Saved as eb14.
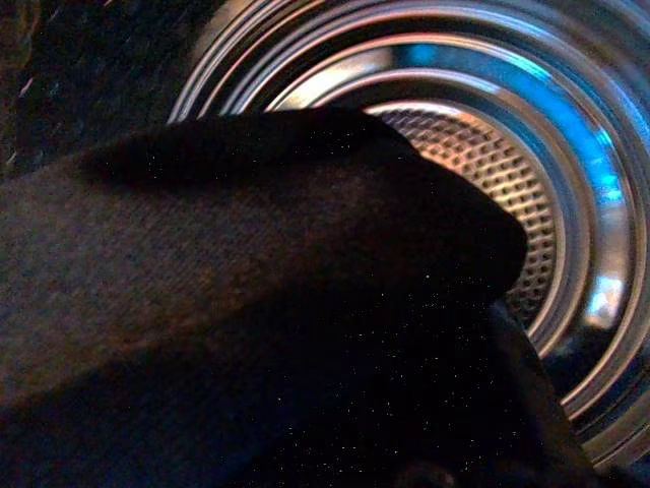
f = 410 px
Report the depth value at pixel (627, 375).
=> 35.9 cm
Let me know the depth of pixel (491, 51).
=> 39.7 cm
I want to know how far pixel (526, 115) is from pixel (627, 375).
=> 25.5 cm
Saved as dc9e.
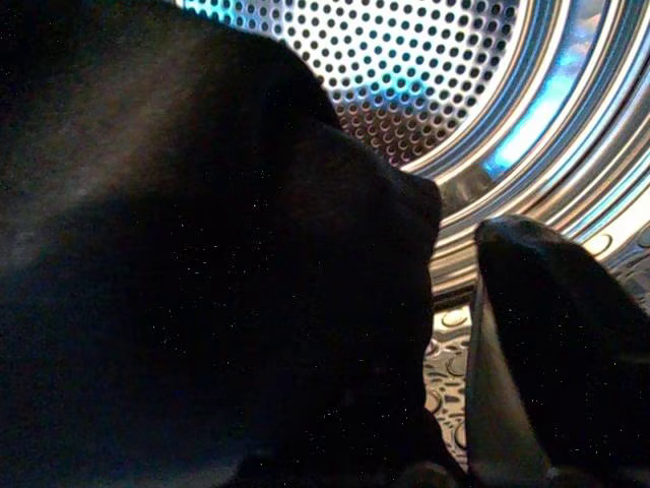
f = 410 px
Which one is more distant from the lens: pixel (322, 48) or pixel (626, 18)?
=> Pixel (322, 48)
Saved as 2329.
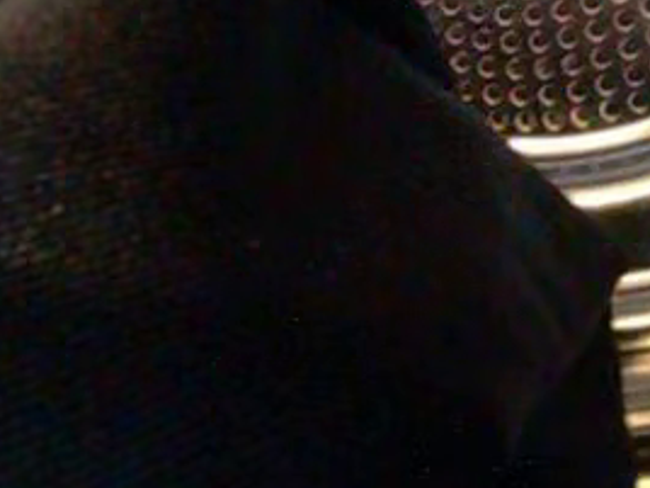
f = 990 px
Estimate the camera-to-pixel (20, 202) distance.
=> 6.3 cm
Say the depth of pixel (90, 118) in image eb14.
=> 37.0 cm
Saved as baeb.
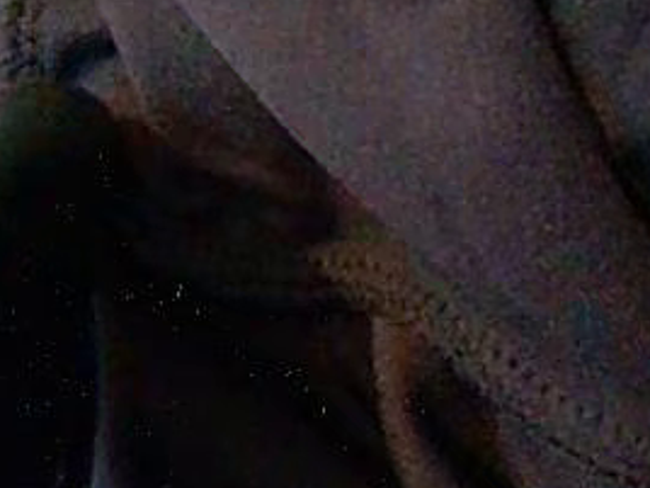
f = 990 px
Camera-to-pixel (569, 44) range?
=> 8.8 cm
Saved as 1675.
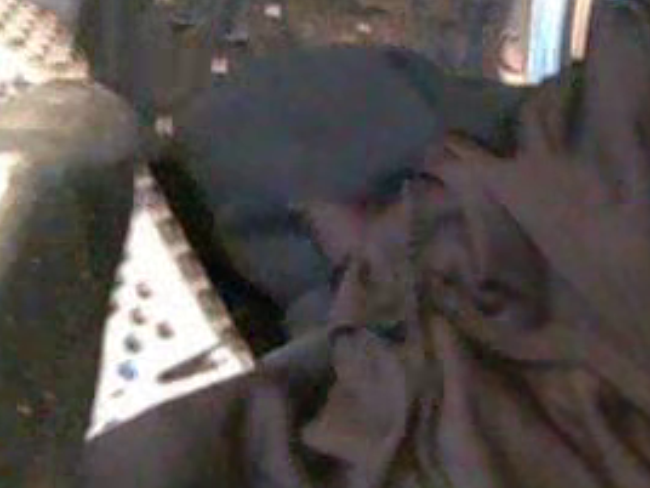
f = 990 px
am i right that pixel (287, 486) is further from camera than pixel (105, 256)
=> Yes
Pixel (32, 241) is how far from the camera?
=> 7.0 cm
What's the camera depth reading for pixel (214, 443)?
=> 18.6 cm
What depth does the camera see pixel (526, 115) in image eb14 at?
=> 40.5 cm
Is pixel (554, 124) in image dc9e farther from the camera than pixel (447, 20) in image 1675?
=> No
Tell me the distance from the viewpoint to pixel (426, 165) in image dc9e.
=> 42.0 cm
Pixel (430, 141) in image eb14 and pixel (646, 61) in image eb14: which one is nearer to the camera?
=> Pixel (646, 61) in image eb14
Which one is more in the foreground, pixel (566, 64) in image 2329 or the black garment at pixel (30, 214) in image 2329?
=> The black garment at pixel (30, 214) in image 2329
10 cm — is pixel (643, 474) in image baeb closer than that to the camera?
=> Yes
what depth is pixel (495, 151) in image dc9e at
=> 39.2 cm
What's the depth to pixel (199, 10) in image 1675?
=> 40.9 cm
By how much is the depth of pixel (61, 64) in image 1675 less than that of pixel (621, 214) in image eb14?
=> 7.6 cm
